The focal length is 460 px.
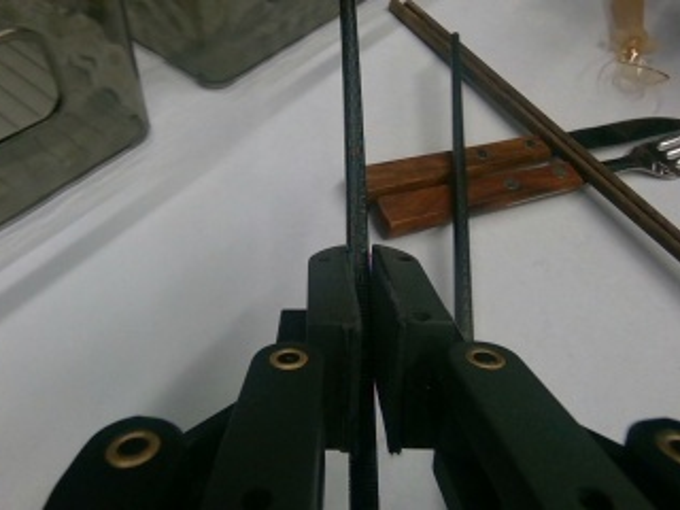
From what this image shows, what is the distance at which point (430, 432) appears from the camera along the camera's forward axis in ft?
0.258

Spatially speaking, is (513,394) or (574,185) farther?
(574,185)

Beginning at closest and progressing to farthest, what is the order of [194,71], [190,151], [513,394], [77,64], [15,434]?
1. [513,394]
2. [15,434]
3. [77,64]
4. [190,151]
5. [194,71]

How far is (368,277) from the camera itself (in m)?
0.101

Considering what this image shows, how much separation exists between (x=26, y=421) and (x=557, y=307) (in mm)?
182

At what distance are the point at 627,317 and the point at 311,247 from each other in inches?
4.87

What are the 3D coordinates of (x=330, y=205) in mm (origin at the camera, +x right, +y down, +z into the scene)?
(-4, -20, 189)

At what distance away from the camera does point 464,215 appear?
185 millimetres

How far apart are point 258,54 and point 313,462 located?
0.215 metres

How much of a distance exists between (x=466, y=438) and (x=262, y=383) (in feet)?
0.099

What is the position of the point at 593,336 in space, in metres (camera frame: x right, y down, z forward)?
(0.093, 0.030, 0.173)

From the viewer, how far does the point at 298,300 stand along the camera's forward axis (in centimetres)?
16.3

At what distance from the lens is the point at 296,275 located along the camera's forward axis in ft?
0.553

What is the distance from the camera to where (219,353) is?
0.483 feet

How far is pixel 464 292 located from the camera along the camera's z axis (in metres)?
0.172

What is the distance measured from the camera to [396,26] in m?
0.274

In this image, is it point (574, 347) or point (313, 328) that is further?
point (574, 347)

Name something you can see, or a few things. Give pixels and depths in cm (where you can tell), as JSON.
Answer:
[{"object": "thin dark chopstick", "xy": [351, 149]}, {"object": "fork", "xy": [664, 158], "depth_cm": 23.1}]
